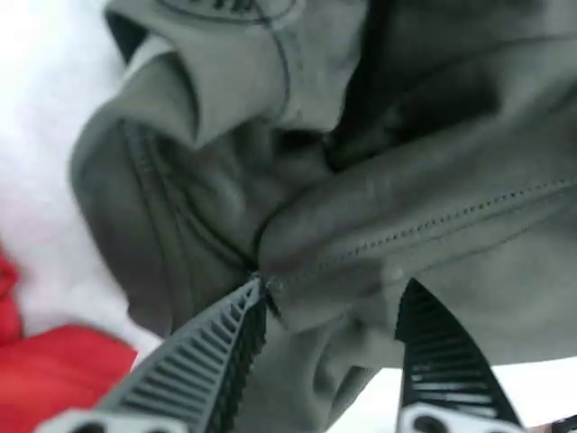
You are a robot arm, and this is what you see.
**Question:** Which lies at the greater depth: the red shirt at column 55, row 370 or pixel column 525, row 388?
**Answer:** pixel column 525, row 388

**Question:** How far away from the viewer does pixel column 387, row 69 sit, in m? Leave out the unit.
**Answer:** 0.120

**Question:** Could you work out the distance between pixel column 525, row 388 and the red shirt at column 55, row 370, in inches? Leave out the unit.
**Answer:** 8.0

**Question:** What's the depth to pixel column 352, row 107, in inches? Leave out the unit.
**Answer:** 5.0

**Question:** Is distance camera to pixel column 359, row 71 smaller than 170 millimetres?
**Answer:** yes

